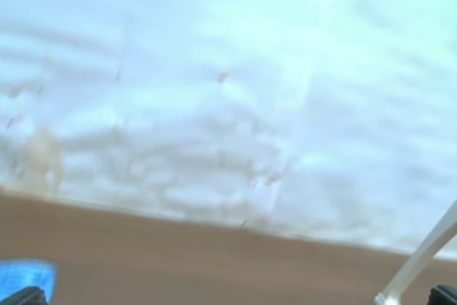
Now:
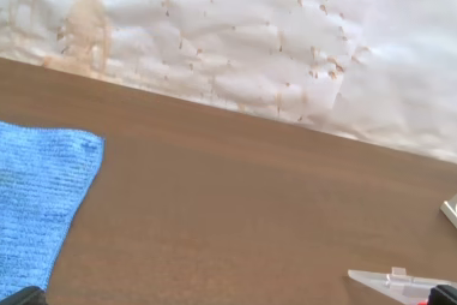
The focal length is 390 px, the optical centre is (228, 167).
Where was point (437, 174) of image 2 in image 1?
[371, 265]
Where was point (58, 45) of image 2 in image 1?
[13, 173]
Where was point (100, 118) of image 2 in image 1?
[52, 245]
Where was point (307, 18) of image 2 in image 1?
[241, 138]
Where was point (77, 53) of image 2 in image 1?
[31, 179]
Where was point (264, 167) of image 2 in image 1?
[209, 279]
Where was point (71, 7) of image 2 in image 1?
[25, 140]
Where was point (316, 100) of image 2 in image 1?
[256, 205]
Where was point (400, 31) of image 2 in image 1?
[322, 143]
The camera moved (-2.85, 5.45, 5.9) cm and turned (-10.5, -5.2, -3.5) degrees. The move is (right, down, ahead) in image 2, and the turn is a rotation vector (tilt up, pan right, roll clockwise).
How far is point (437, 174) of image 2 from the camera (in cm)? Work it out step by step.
Same point in image 1: (371, 265)
Lens distortion: small
Without the rotation = (371, 265) rotated by (10.5, 5.2, 3.5) degrees = (403, 203)
Shift in x = 403 - 437 = -34 px
Pixels from centre = 403 - 228 = 175 px
Depth = (focal length * move right - pixels from centre * move ahead) / shift = (390 * (-2.85) - 175 * 5.9) / (-34) = (-1111.5 - 1032.5) / (-34) = -2144 / (-34) = 63.1 cm
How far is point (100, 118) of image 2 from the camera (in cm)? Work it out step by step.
Same point in image 1: (52, 245)
Lens distortion: small
Without the rotation = (52, 245) rotated by (10.5, 5.2, 3.5) degrees = (94, 162)
Shift in y = 162 - 118 = 44 px
Pixels from centre = 162 - 167 = -5 px
Depth = (focal length * move down - pixels from centre * move ahead) / shift = (390 * 5.45 - (-5) * 5.9) / 44 = (2125.5 - (-29.5)) / 44 = 2155 / 44 = 49.0 cm
